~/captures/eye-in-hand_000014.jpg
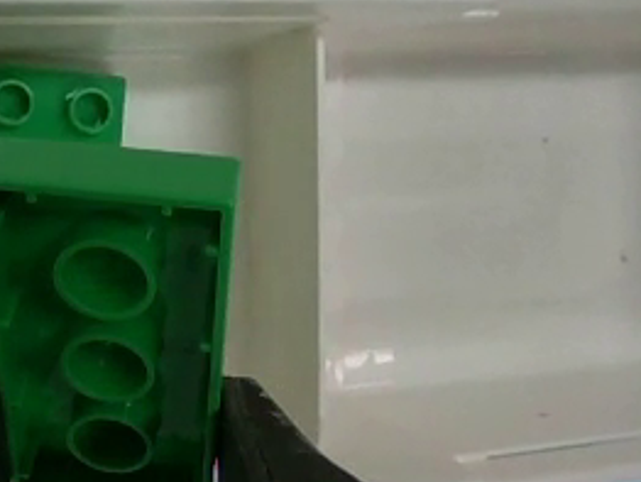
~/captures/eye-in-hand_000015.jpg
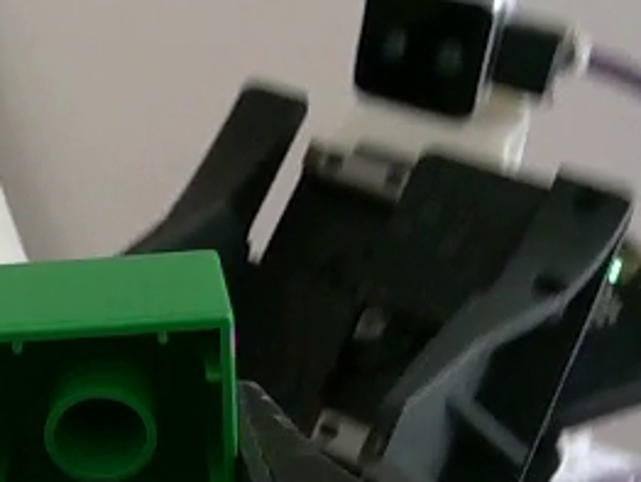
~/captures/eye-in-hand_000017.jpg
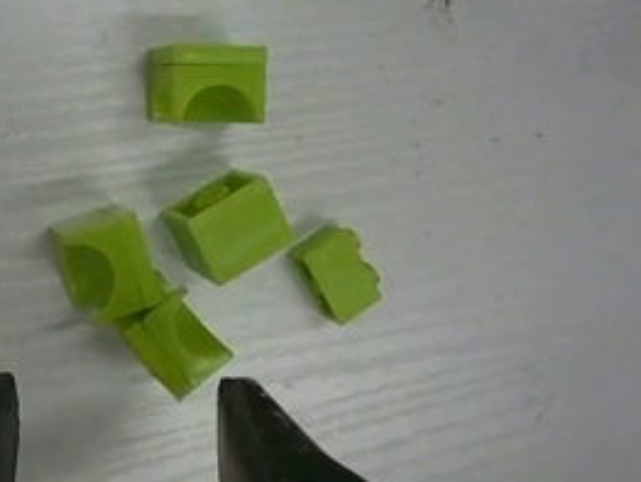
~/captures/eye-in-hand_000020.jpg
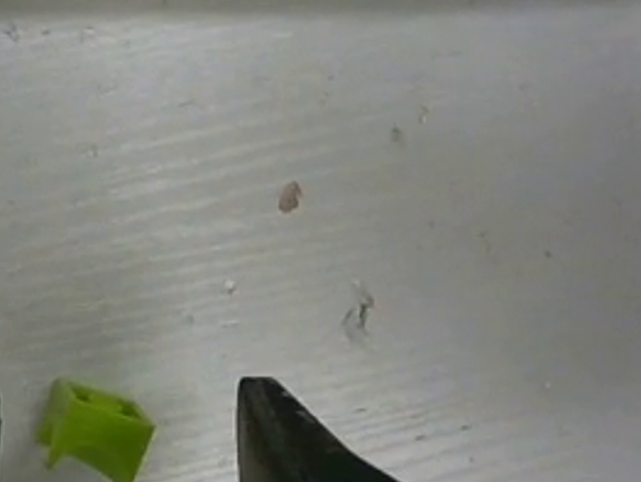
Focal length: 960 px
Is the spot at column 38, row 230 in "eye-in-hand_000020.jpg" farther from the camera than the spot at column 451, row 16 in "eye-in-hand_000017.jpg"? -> No.
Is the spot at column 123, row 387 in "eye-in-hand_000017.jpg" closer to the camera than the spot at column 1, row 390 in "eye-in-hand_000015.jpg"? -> No.
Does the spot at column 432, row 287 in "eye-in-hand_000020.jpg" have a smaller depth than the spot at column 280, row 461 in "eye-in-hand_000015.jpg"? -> No.
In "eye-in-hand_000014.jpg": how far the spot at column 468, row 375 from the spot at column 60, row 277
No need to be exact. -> Around 15 centimeters.
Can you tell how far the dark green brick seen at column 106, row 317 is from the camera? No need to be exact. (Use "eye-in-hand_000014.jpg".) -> Around 12 centimeters.
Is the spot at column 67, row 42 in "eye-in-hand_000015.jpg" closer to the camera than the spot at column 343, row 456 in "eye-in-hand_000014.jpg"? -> No.
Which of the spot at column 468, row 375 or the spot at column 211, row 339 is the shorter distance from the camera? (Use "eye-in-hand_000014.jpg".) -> The spot at column 211, row 339.
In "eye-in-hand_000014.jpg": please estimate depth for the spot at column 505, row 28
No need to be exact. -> Around 21 centimeters.
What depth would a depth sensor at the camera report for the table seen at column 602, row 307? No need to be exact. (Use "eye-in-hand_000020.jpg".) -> Around 21 centimeters.
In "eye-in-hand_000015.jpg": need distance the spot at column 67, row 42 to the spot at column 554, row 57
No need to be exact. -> Around 56 centimeters.
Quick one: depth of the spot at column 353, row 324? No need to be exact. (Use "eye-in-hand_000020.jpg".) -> Around 19 centimeters.
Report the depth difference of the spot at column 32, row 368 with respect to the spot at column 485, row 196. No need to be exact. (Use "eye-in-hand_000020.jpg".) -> Around -3 centimeters.
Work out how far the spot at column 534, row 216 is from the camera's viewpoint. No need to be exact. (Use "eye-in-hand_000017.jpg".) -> Around 20 centimeters.
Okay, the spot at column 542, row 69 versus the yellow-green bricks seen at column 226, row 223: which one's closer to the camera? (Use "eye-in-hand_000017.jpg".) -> The yellow-green bricks seen at column 226, row 223.
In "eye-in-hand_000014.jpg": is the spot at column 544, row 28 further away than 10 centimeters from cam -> Yes.
